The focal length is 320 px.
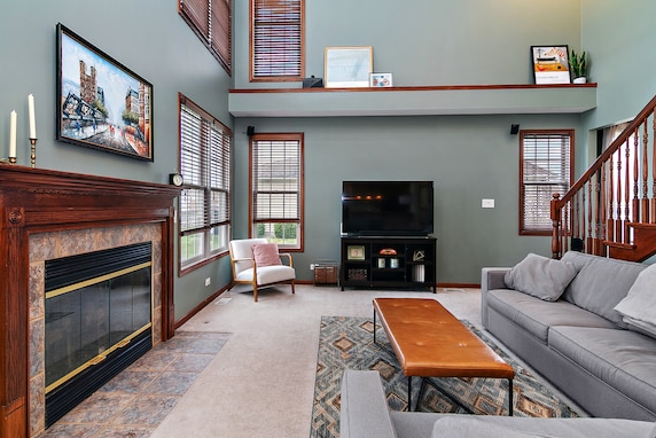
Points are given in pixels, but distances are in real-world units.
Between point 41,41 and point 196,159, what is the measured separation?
210 centimetres

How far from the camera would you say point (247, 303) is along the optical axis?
4116 mm

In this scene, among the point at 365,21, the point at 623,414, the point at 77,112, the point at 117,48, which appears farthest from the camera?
the point at 365,21

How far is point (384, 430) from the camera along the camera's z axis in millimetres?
944

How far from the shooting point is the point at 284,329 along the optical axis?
10.7ft

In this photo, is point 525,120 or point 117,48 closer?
point 117,48

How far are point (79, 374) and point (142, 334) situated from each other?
0.66 meters

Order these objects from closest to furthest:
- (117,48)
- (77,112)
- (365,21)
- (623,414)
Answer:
(623,414), (77,112), (117,48), (365,21)

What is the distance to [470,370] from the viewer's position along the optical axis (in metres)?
1.69

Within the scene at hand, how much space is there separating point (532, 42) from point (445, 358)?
5.35m

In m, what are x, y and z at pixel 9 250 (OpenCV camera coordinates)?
(-1.53, 0.15, 1.50)

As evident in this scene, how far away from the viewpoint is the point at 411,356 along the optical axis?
180 cm

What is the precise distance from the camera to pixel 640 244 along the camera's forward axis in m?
2.72

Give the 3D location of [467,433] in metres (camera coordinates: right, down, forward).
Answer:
(0.24, 0.38, 0.57)

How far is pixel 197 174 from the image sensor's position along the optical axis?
387cm

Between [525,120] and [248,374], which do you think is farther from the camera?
[525,120]

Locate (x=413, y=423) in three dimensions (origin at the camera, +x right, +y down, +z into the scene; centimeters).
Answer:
(31, 76, 119)

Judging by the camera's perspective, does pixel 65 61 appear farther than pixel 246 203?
No

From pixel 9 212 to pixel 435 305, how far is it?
2883 millimetres

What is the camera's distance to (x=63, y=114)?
74.2 inches

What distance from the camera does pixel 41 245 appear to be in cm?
173

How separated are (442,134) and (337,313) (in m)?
3.28

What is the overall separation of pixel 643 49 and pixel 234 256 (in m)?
5.80
